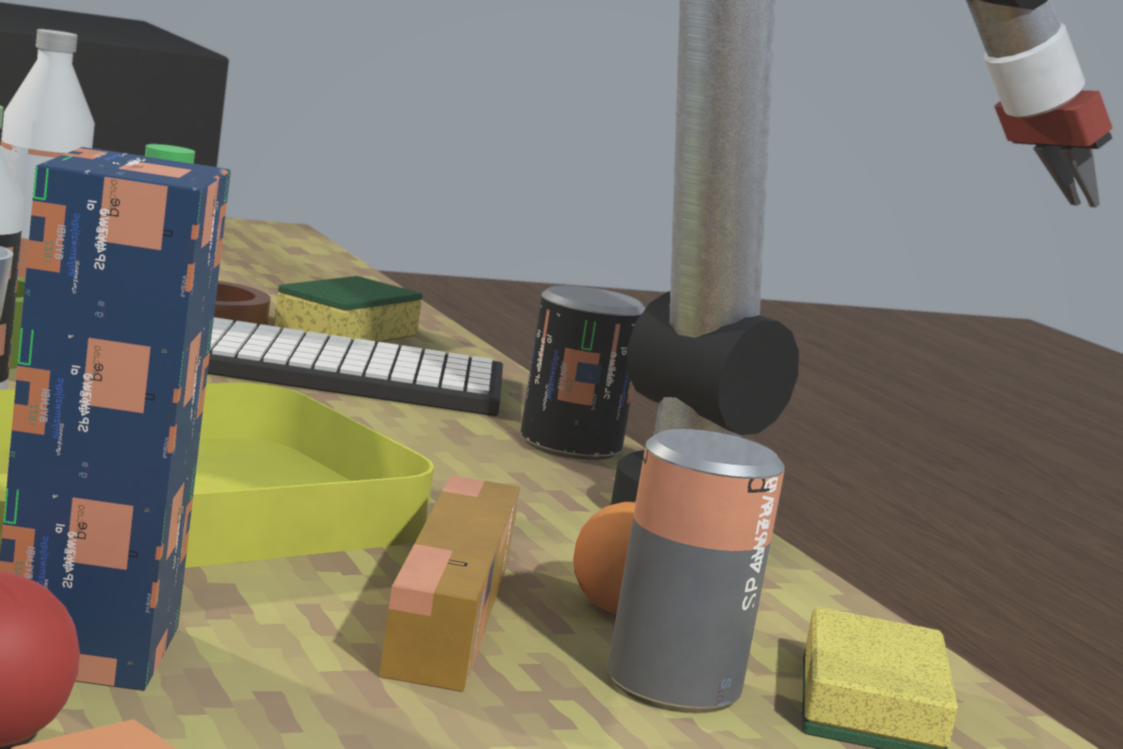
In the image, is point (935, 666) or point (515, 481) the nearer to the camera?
point (935, 666)

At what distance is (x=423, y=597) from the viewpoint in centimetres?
81.6

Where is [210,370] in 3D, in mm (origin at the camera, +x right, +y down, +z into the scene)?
(-258, -3, 1318)

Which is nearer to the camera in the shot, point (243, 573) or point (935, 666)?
point (935, 666)

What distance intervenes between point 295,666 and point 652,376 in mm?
363

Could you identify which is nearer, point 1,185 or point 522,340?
point 1,185

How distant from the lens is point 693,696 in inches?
32.92

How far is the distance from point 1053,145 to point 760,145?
0.384 metres

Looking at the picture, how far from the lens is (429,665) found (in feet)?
2.698

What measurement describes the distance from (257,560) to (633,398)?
3732mm

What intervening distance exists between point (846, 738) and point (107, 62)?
2.068 metres

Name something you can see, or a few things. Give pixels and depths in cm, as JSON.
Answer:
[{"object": "box", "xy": [450, 585], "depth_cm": 82.7}]

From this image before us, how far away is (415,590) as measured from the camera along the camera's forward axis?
81.5 cm

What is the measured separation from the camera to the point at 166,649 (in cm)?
81.6

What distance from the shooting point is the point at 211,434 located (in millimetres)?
1148

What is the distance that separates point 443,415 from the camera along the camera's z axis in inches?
51.62

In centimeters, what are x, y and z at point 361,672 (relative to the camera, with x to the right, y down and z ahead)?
(-9.3, 13.8, 82.9)

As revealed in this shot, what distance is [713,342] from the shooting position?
1077 millimetres
